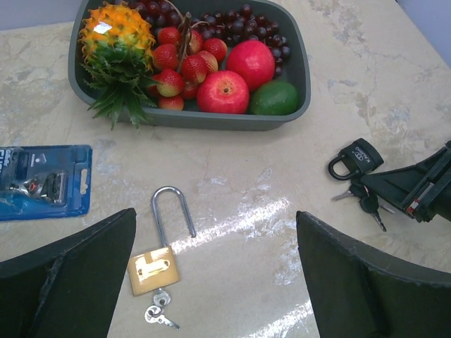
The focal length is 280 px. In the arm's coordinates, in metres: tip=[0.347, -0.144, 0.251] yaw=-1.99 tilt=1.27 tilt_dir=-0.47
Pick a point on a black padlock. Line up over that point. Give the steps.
Black padlock: pixel (359, 156)
Going straight down, the gripper lands at: (193, 262)
Error right in the image: about 0.259 m
Error up in the image: about 0.165 m
Image right, in the arm's axes = (cos(yaw), sin(yaw)) = (cos(-1.99), sin(-1.99)) = (-0.407, -0.913)
Image up, in the arm's axes = (-sin(yaw), cos(yaw)) = (0.913, -0.407)
Move = error right * image right + error up * image up = 0.259 * (-0.407, -0.913) + 0.165 * (0.913, -0.407) = (0.045, -0.304) m
Goal = tip + move = (0.347, -0.144) + (0.045, -0.304) = (0.392, -0.448) m
Length of the move = sqrt(0.045^2 + (-0.304)^2) = 0.307 m
Lined up already (within 0.02 m)? 0.307 >= 0.02, so no
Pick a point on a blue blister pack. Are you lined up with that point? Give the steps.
Blue blister pack: pixel (44, 179)
Going straight down, the gripper lands at: (193, 262)
Error right in the image: about -0.198 m
Error up in the image: about 0.098 m
Image right, in the arm's axes = (cos(yaw), sin(yaw)) = (cos(-1.99), sin(-1.99)) = (-0.407, -0.913)
Image up, in the arm's axes = (-sin(yaw), cos(yaw)) = (0.913, -0.407)
Move = error right * image right + error up * image up = -0.198 * (-0.407, -0.913) + 0.098 * (0.913, -0.407) = (0.170, 0.141) m
Goal = tip + move = (0.347, -0.144) + (0.170, 0.141) = (0.517, -0.003) m
Length of the move = sqrt(0.170^2 + 0.141^2) = 0.221 m
Lined up (within 0.02 m)? 0.221 >= 0.02, so no
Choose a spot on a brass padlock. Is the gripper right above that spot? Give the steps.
Brass padlock: pixel (152, 270)
Going straight down, the gripper lands at: (193, 262)
Error right in the image: about -0.051 m
Error up in the image: about -0.012 m
Image right, in the arm's axes = (cos(yaw), sin(yaw)) = (cos(-1.99), sin(-1.99)) = (-0.407, -0.913)
Image up, in the arm's axes = (-sin(yaw), cos(yaw)) = (0.913, -0.407)
Move = error right * image right + error up * image up = -0.051 * (-0.407, -0.913) + (-0.012) * (0.913, -0.407) = (0.010, 0.051) m
Goal = tip + move = (0.347, -0.144) + (0.010, 0.051) = (0.357, -0.093) m
Length of the move = sqrt(0.010^2 + 0.051^2) = 0.052 m
Lined up (within 0.02 m)? 0.052 >= 0.02, so no
